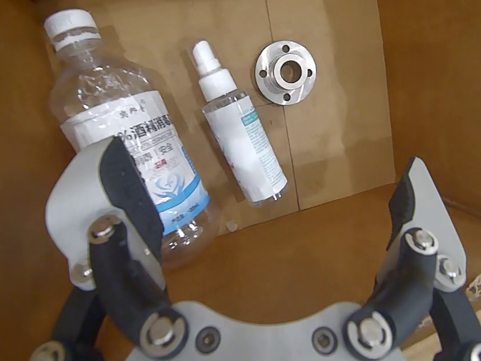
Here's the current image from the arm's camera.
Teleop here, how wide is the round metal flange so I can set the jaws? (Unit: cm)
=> The width across the round metal flange works out to 5.7 centimeters.
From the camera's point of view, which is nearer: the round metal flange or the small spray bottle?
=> The round metal flange and the small spray bottle differ in depth, and the closer of them is the small spray bottle.
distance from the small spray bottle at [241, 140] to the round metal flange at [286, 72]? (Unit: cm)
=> As the crow flies, the small spray bottle to the round metal flange is 8.3 centimeters.
